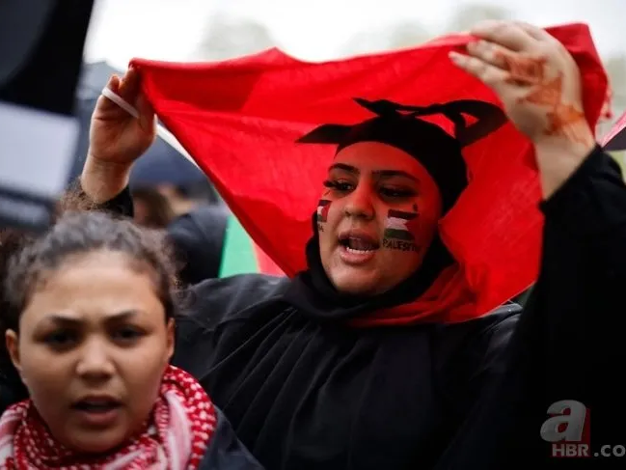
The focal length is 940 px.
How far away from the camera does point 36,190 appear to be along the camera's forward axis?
1.18 m

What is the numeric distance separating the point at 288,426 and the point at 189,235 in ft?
4.34

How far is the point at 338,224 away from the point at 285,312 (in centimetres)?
25

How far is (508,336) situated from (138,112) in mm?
1037

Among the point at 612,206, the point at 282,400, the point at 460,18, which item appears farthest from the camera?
the point at 460,18

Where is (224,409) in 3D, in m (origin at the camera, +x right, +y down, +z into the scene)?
(-0.19, 0.37, 1.98)

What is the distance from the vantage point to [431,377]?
1.82m

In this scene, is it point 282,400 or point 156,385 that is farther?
point 282,400

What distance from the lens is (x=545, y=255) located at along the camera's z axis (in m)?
1.51

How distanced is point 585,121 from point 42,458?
3.44 ft

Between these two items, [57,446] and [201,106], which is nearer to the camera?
[57,446]

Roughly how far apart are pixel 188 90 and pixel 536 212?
0.84 m

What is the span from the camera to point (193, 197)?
4192 mm

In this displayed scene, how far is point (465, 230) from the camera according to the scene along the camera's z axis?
2.01 meters

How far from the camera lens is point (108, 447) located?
1.53 metres

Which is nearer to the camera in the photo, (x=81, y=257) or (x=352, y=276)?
(x=81, y=257)

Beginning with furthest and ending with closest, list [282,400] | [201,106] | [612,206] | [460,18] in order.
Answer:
1. [460,18]
2. [201,106]
3. [282,400]
4. [612,206]

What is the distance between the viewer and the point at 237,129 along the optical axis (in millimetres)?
2333

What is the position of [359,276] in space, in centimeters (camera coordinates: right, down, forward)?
(10, 9, 198)

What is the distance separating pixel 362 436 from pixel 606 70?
2.59ft

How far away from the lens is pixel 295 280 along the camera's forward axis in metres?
2.10

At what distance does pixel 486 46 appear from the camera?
5.02 feet

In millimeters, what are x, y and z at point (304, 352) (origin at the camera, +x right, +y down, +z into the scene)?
(-18, 247, 1967)
